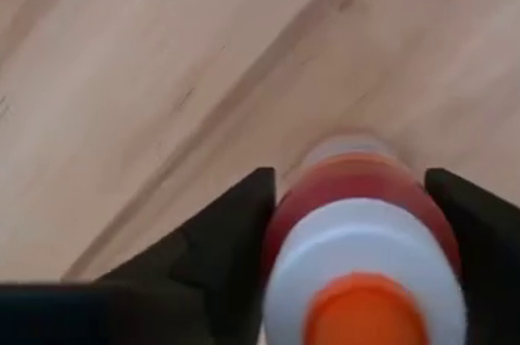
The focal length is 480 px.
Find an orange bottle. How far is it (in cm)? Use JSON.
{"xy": [362, 262], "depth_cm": 6.3}
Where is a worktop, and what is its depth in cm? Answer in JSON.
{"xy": [124, 17], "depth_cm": 16.2}
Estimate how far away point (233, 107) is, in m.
0.161
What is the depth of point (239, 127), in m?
0.161
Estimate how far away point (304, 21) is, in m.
0.157
